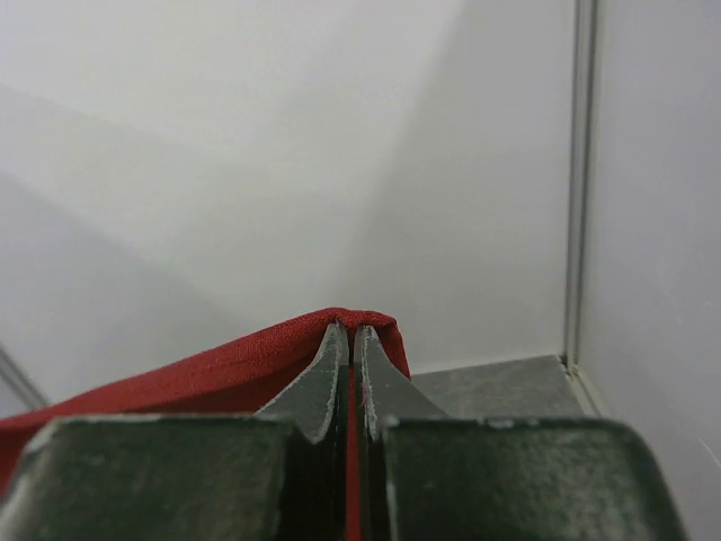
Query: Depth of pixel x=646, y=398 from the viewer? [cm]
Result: Around 63.1cm.
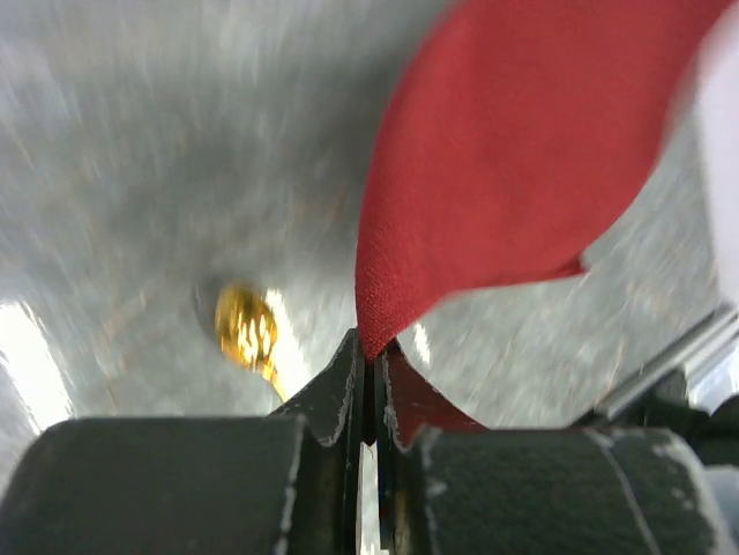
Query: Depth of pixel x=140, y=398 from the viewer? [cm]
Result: Around 28.3cm.
